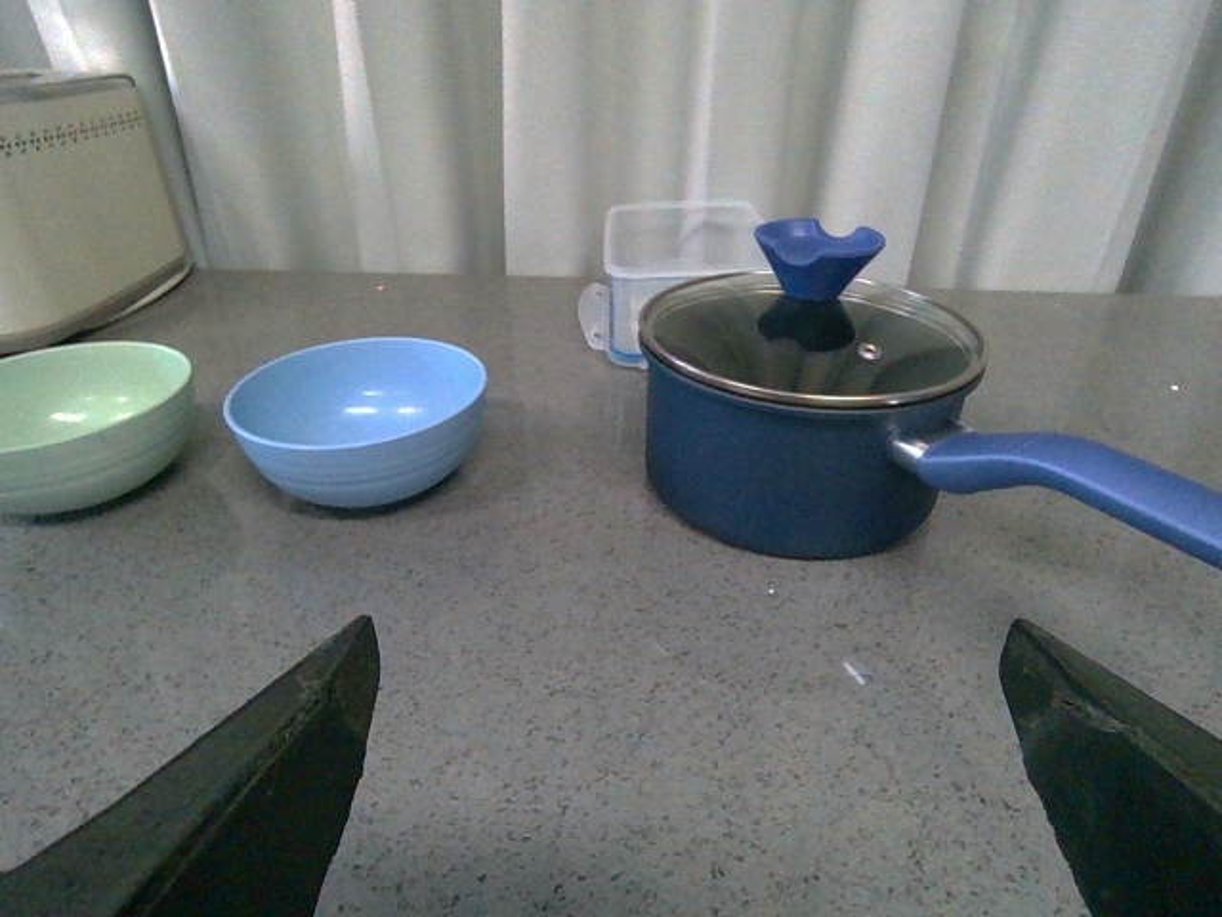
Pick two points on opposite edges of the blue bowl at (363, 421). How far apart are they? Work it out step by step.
Actual size ≈ 12.3 cm
Opposite edges: (228, 423), (480, 423)
Size in the image = 480 - 228 = 252 px
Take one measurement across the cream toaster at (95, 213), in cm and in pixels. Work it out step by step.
Actual size ≈ 20.6 cm
Opposite edges: (95, 77), (95, 325)
Size in the image = 325 - 77 = 248 px
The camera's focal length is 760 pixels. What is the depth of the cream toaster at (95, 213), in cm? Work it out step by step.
Distance = focal length · actual size / size in the image = 760 · 20.6 / 248 = 63.1 cm
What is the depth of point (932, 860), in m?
0.235
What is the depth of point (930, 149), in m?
0.665
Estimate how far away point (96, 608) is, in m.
0.337
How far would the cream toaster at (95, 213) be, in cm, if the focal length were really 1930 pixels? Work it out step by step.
Distance = focal length · actual size / size in the image = 1930 · 20.6 / 248 = 160.3 cm
